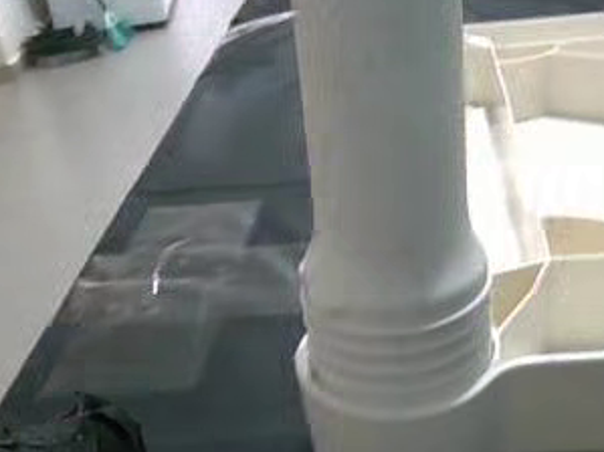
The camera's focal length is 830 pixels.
Compute the depth of the spot at pixel [320, 305] in camera coordinates. I need it in centimeters. Digits only. 18.1
Compute the depth of the spot at pixel [580, 174] in camera coordinates. I need it in centimeters. Digits only. 33.7
Compute the depth of the spot at pixel [184, 444] in camera coordinates. I need it in centimeters. Digits only. 22.5
Compute the depth of the spot at pixel [104, 442] in camera coordinates. I need it in centimeters. Digits only. 9.1
Compute the depth of the spot at pixel [211, 299] in camera coordinates. I need it in centimeters. Digits only. 29.4
